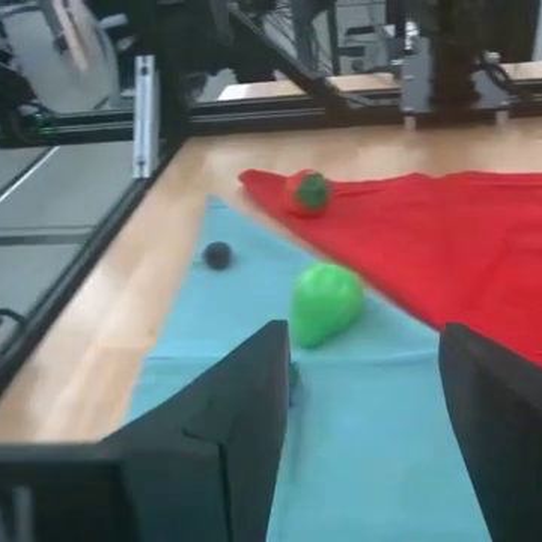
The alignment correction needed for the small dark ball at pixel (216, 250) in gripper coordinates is 106 mm left and 78 mm down.
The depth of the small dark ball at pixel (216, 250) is 423 mm.
